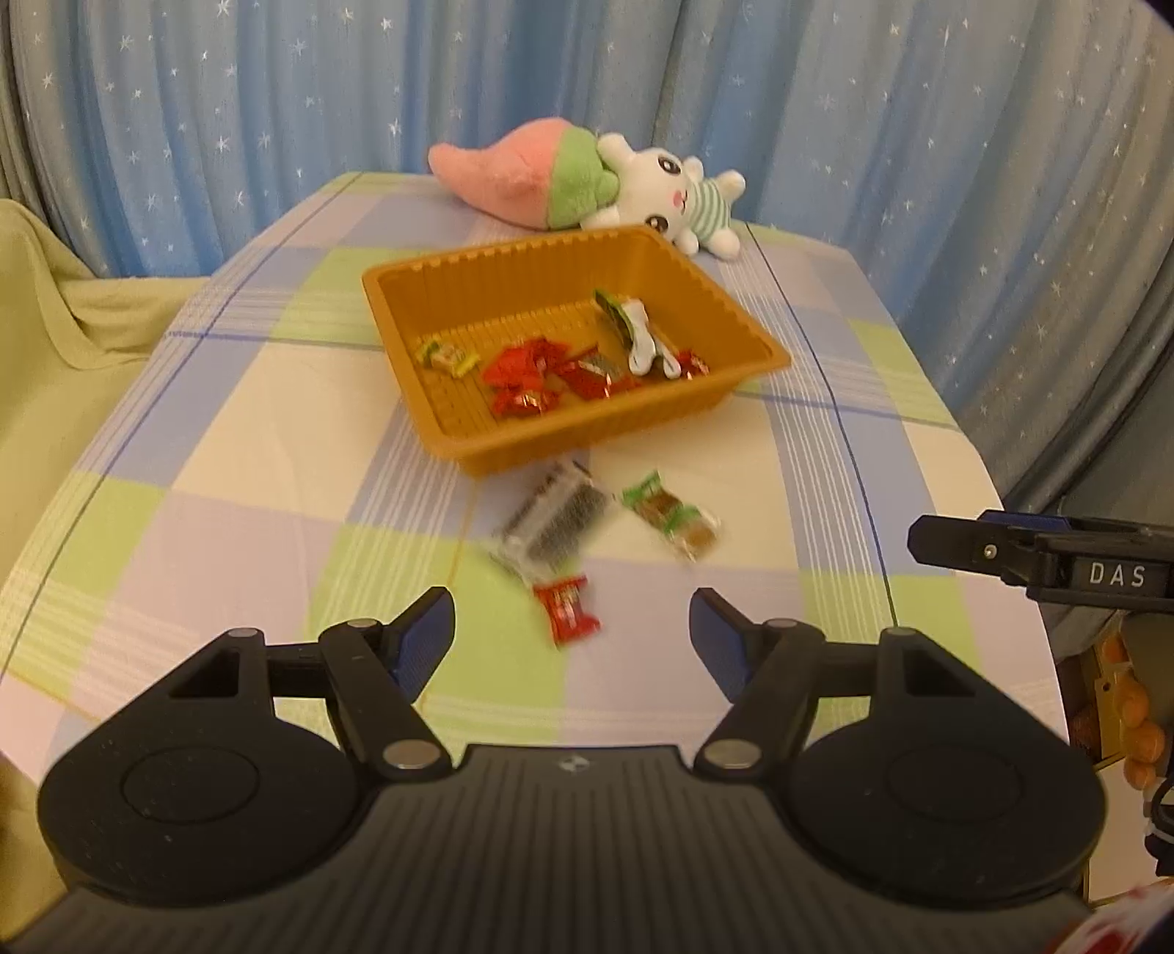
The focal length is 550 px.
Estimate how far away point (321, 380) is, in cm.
40.6
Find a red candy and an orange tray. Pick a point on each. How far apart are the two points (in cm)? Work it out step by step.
Red candy: pixel (572, 624), depth: about 28.8 cm
Orange tray: pixel (486, 299), depth: about 45.4 cm
Difference in the image plane: about 24.0 cm
Depth difference = 45.4 - 28.8 = 16.6 cm
Straight-line distance = sqrt(difference in the image plane^2 + depth difference^2) = sqrt(24.0^2 + 16.6^2) = 29.2 cm
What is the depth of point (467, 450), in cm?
29.1
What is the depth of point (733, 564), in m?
0.337
